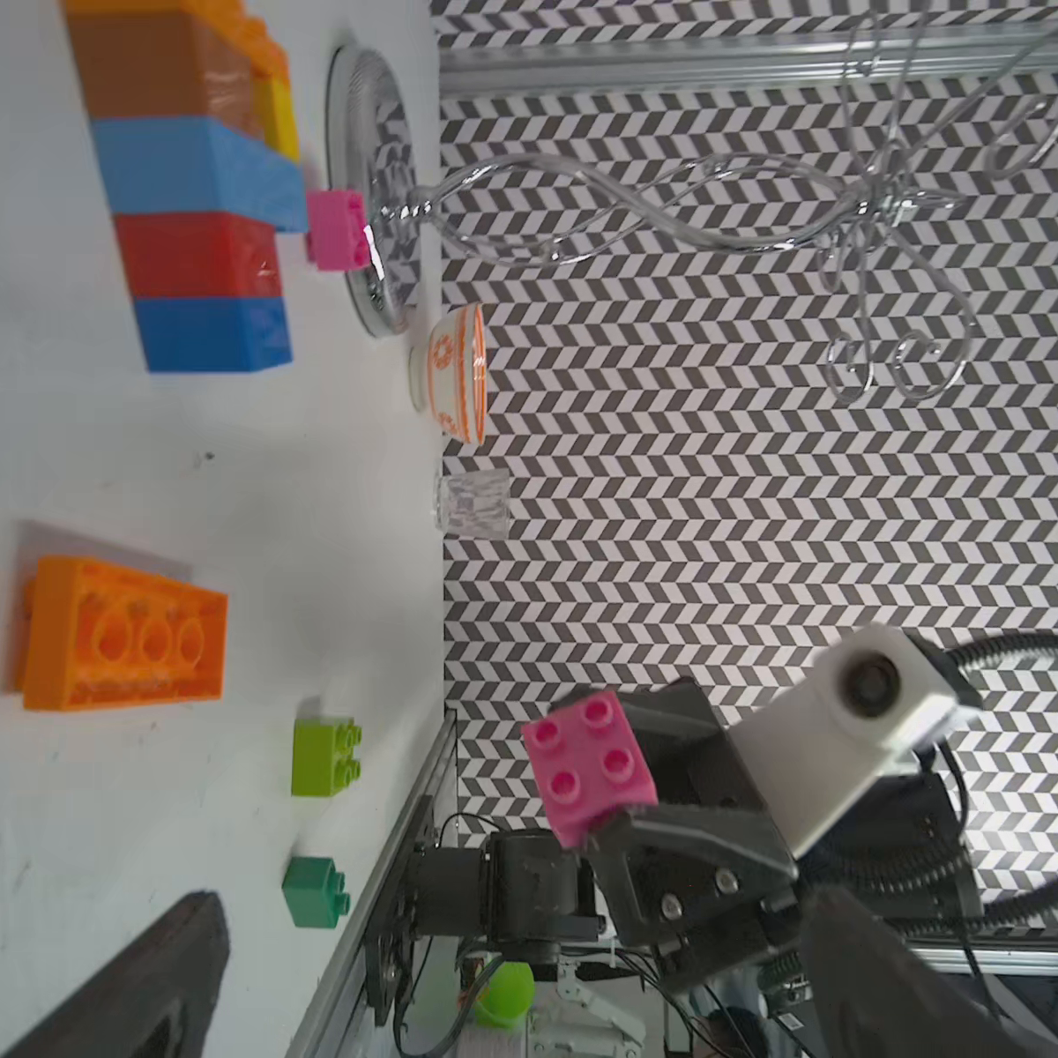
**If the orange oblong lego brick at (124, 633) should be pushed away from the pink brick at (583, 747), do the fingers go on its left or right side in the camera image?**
Right

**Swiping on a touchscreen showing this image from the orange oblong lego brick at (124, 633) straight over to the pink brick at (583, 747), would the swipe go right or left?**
Right

